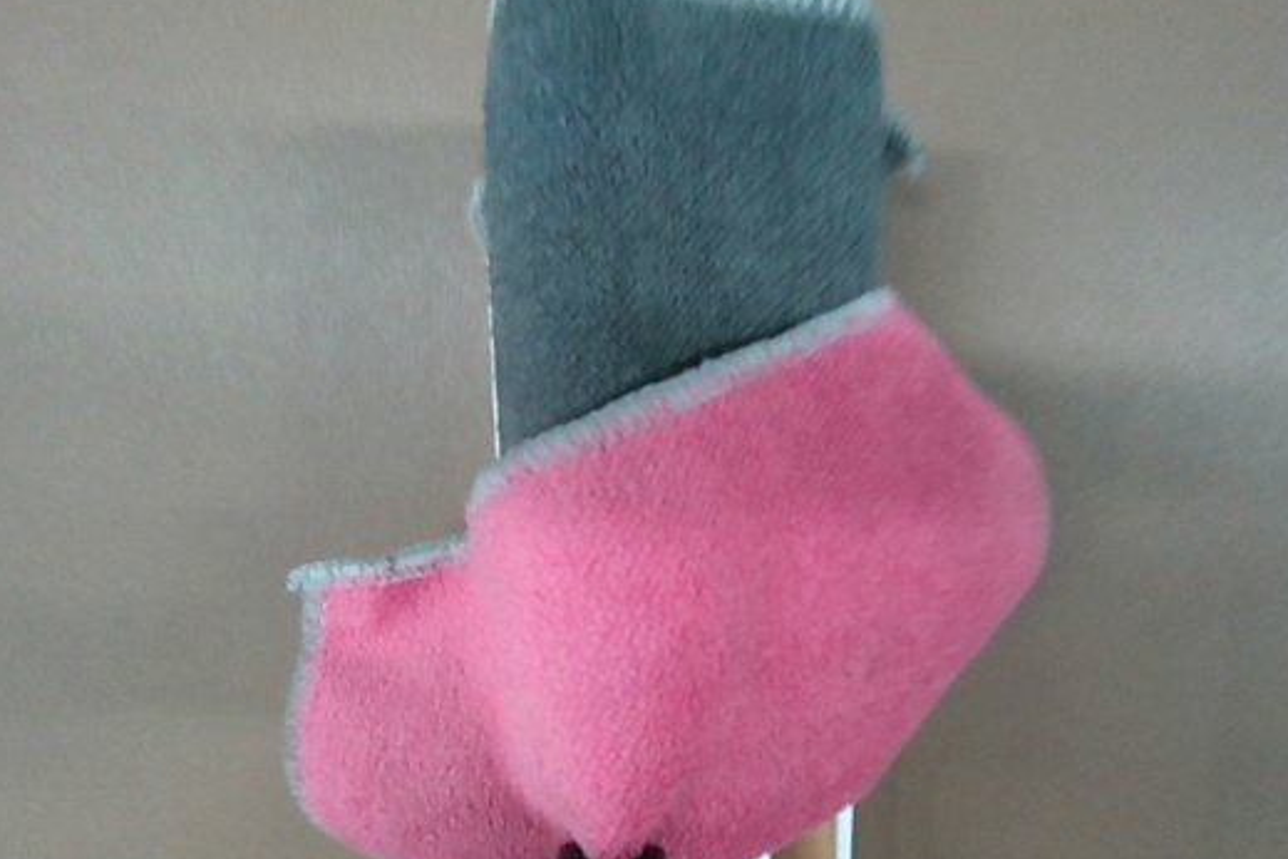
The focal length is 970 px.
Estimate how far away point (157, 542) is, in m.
0.289
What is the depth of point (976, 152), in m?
0.263
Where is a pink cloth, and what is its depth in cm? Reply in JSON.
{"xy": [708, 599], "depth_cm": 16.0}
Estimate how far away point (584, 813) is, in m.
0.158
